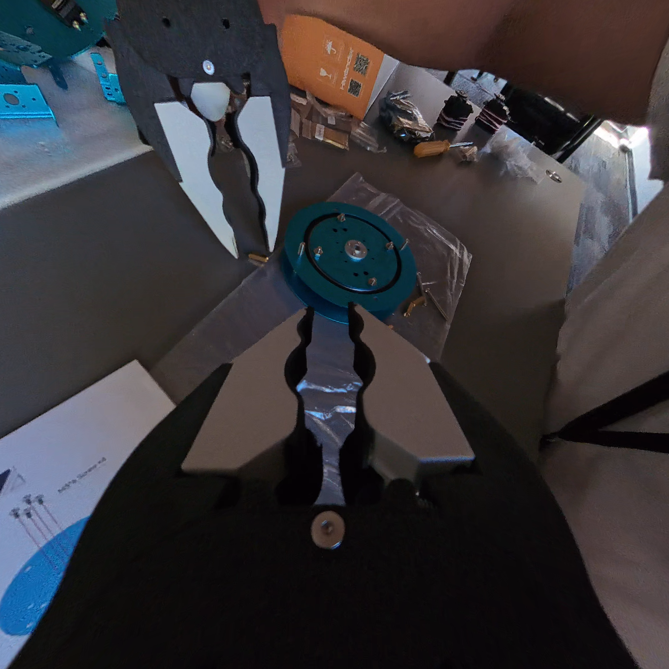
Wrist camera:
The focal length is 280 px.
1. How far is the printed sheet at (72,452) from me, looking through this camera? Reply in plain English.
From where the picture was taken, the printed sheet at (72,452) is about 14.8 centimeters away.
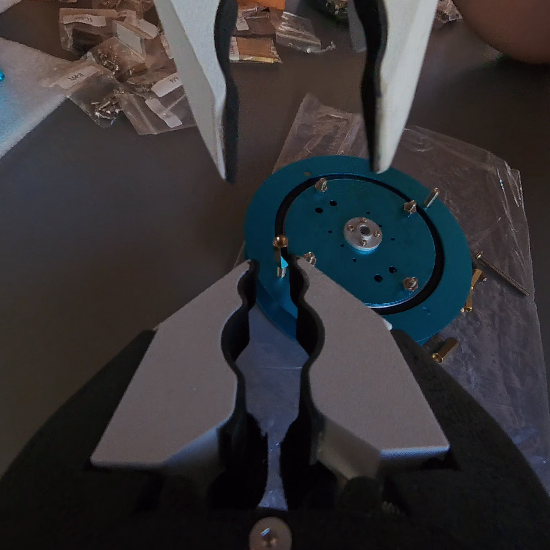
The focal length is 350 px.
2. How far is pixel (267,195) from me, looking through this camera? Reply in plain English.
From where the picture was taken, pixel (267,195) is about 19.1 centimeters away.
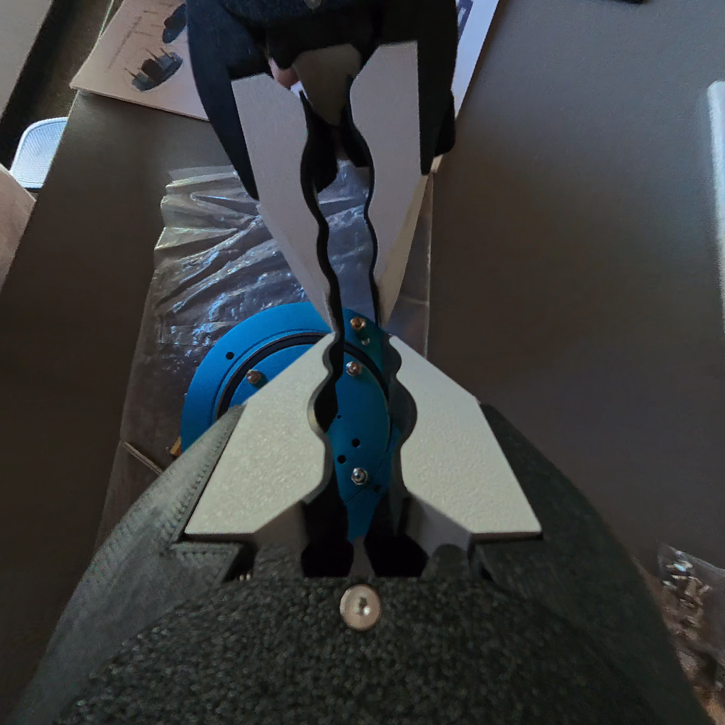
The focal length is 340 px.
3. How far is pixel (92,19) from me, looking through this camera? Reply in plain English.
From where the picture was taken, pixel (92,19) is about 139.6 centimeters away.
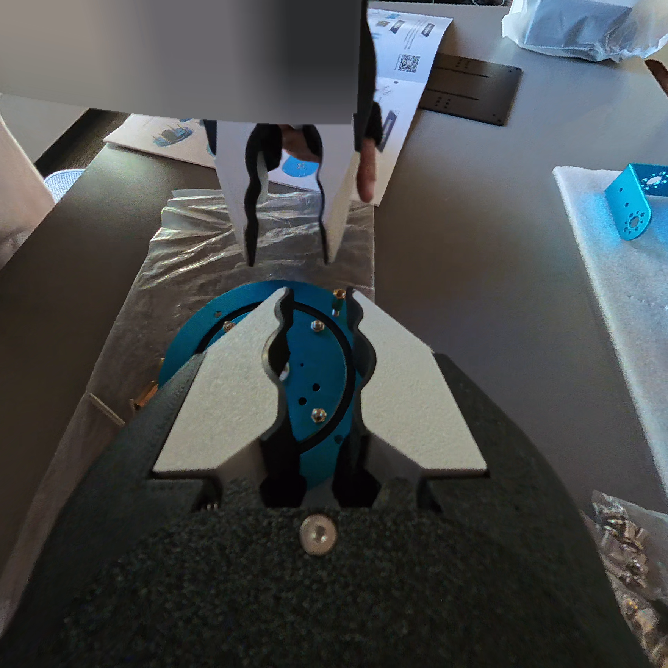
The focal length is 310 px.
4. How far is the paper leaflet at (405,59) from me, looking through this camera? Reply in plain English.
From where the picture was taken, the paper leaflet at (405,59) is about 34.7 centimeters away.
